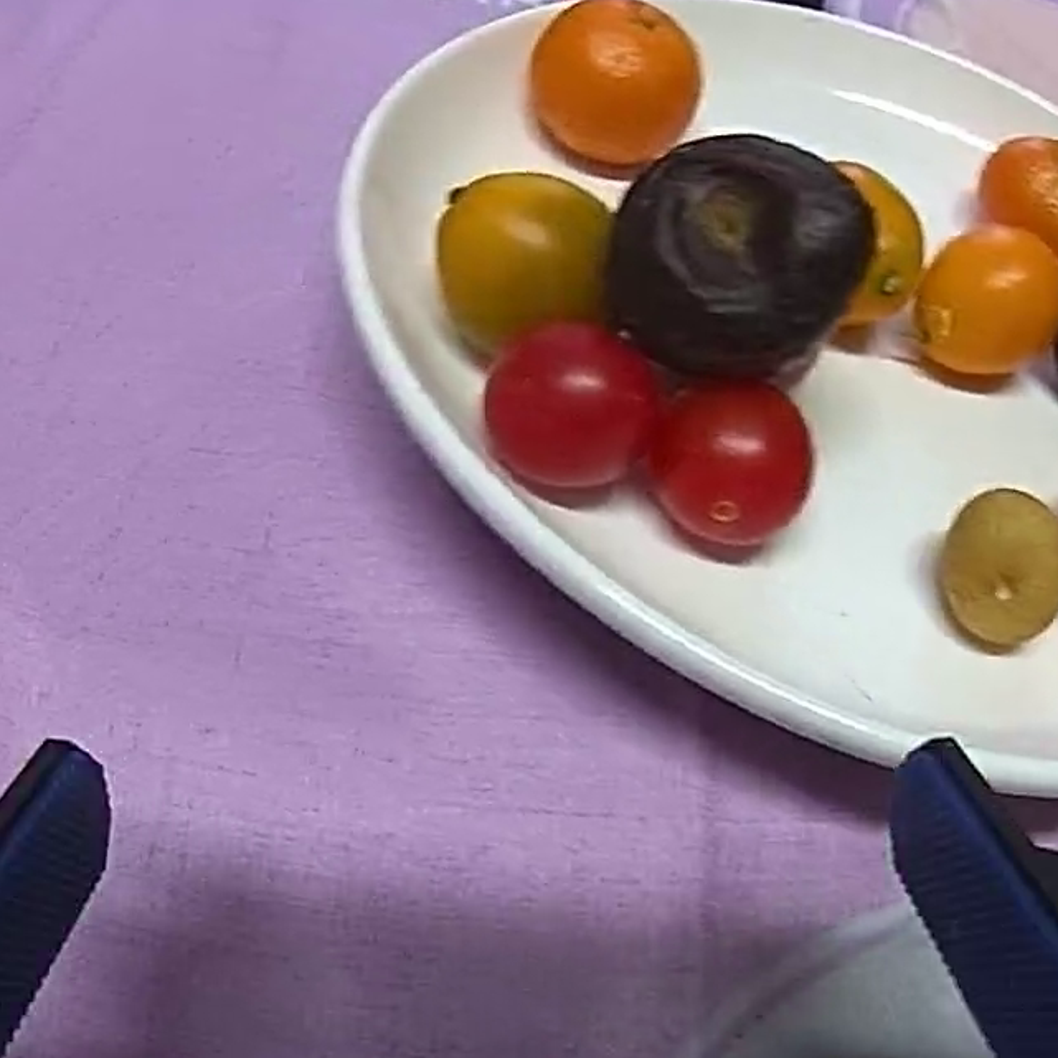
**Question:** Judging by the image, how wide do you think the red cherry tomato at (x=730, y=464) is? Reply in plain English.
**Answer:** Probably around 0.029 metres.

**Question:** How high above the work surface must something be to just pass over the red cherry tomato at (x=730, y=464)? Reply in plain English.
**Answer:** Its top is 0.033 metres up.

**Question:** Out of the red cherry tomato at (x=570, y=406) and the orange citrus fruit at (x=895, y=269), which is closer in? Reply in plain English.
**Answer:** The nearer one is the red cherry tomato.

